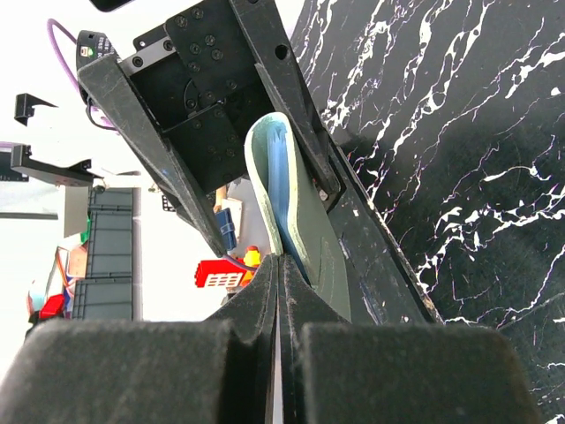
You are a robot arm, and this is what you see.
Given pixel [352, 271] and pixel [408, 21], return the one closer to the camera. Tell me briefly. Closer: pixel [408, 21]
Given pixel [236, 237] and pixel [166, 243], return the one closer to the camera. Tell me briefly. Closer: pixel [236, 237]
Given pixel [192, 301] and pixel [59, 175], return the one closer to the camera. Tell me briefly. Closer: pixel [59, 175]
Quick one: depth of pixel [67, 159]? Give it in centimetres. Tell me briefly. Around 41.2 centimetres.
